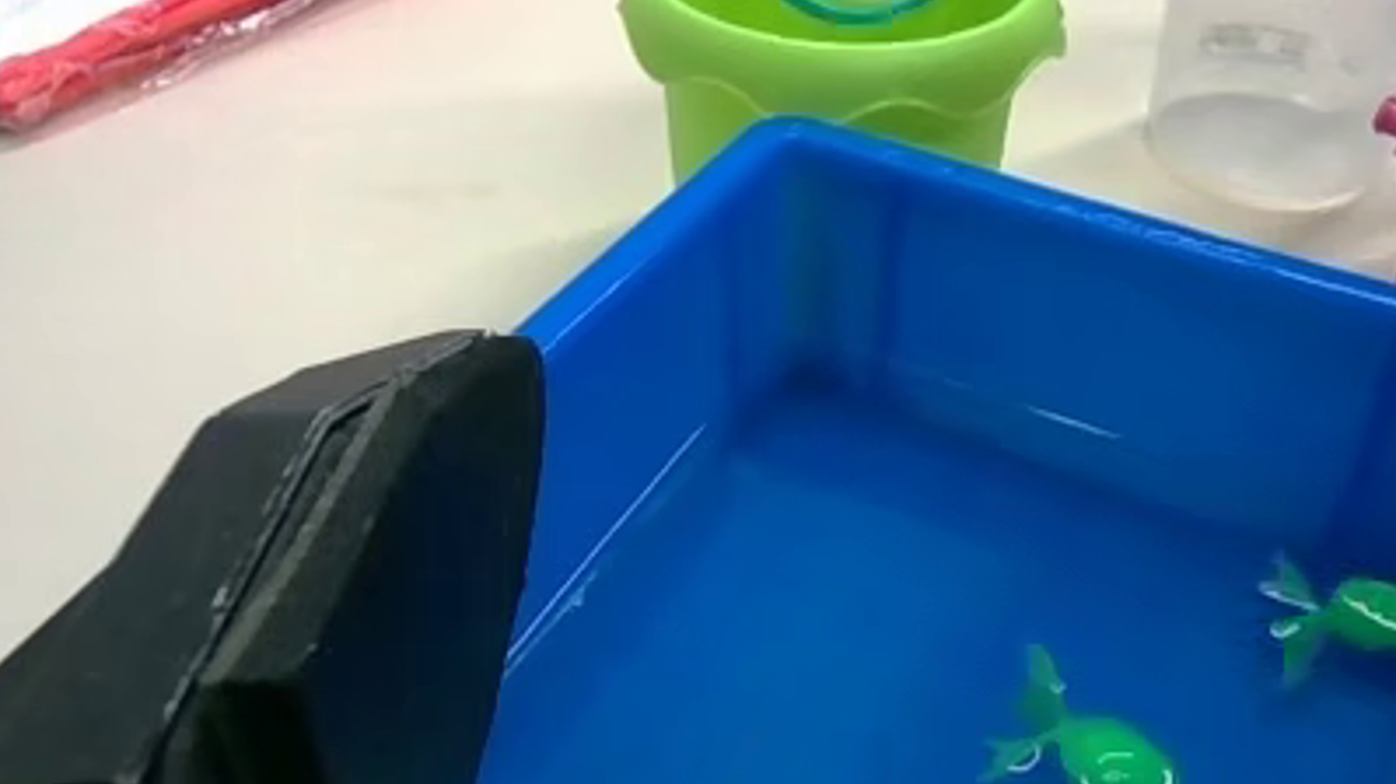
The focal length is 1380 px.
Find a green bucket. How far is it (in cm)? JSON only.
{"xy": [928, 78], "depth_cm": 30.5}
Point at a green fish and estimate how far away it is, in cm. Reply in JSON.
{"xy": [1114, 764], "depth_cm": 24.7}
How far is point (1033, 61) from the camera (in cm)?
31.9
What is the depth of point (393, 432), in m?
0.070
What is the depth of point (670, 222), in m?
0.267
